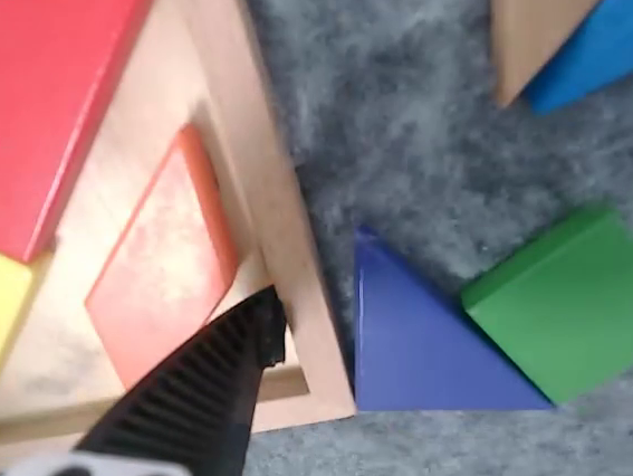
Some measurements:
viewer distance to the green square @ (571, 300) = 4.2 inches
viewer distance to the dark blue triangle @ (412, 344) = 4.5 inches
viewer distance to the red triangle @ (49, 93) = 3.6 inches
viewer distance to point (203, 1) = 3.3 inches
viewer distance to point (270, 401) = 4.9 inches
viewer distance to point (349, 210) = 4.2 inches
